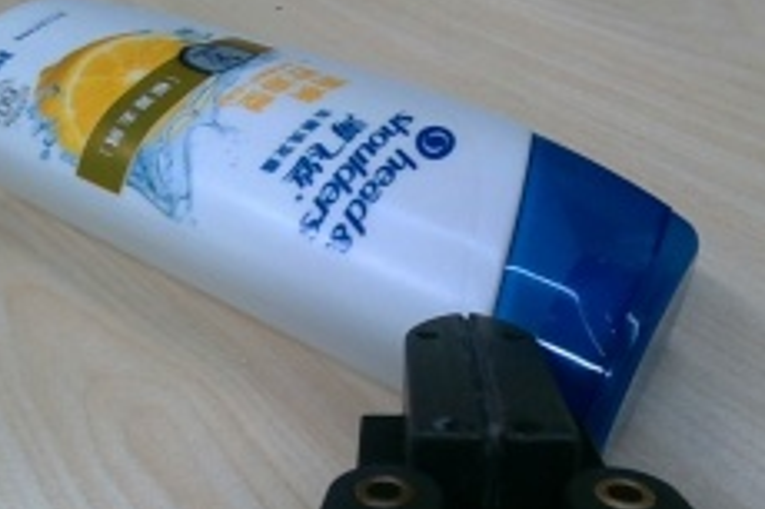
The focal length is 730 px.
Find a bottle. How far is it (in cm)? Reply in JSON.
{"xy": [360, 207], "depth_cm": 12.2}
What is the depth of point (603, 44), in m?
0.179
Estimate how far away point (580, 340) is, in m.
0.096
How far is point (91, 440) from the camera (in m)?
0.147
